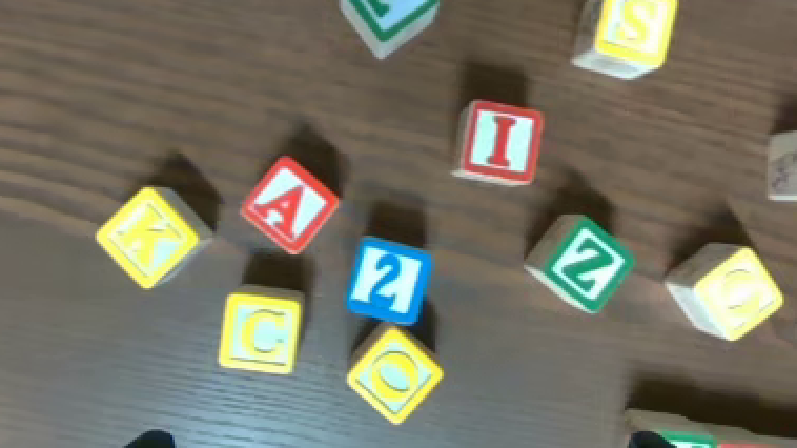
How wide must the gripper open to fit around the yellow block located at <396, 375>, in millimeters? Around 33 mm.
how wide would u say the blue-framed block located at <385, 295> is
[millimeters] Around 30 mm.
